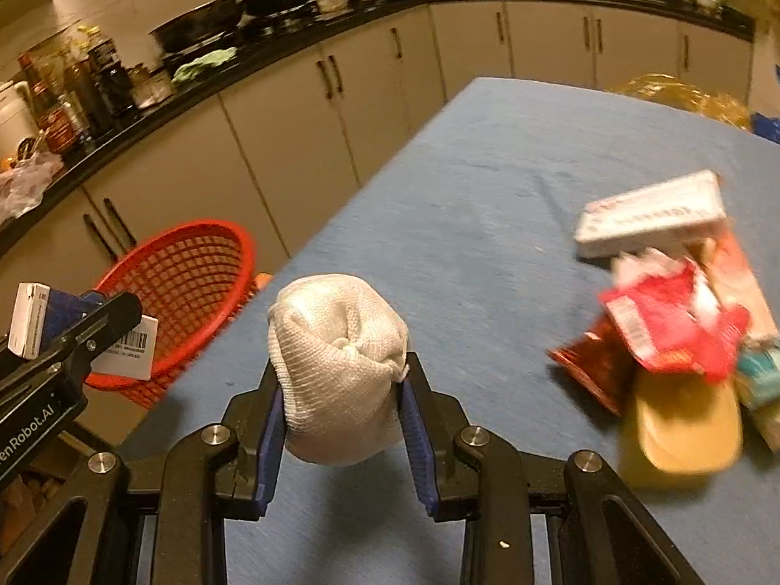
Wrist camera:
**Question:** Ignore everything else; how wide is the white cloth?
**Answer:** about 0.036 m

